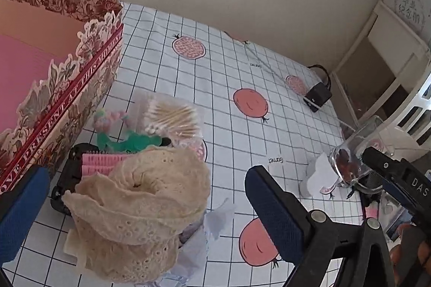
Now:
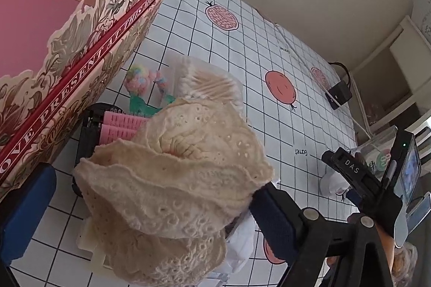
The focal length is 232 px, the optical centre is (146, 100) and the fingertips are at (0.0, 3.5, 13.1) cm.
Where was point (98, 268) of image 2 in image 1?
[83, 270]
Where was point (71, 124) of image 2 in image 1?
[53, 160]
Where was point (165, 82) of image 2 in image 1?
[129, 118]
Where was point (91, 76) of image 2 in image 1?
[59, 124]
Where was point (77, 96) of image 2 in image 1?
[51, 140]
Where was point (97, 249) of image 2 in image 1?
[80, 254]
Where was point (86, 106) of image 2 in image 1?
[65, 145]
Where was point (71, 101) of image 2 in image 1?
[47, 143]
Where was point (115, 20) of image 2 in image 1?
[70, 80]
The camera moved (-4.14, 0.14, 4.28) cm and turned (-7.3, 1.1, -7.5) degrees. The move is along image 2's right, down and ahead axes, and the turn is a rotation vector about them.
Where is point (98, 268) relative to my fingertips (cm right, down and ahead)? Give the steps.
Match in image 1: (83, 270)
Lens distortion: too large to triangulate
Estimated depth ~ 12.0 cm
Right of the camera ~ -3.1 cm
Down from the camera ~ 11.0 cm
From the fingertips = (right, down, depth) - fingertips = (-3.1, 11.0, 12.0) - (0.0, 3.5, 13.1) = (-3.1, 7.5, -1.1) cm
Between the fingers? no
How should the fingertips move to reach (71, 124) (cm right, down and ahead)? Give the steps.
Match in image 1: (53, 160)
Lens distortion: too large to triangulate
Estimated depth ~ 15.6 cm
Right of the camera ~ -5.2 cm
Down from the camera ~ 1.7 cm
From the fingertips = (right, down, depth) - fingertips = (-5.2, 1.7, 15.6) - (0.0, 3.5, 13.1) = (-5.2, -1.8, 2.5) cm
Between the fingers? no
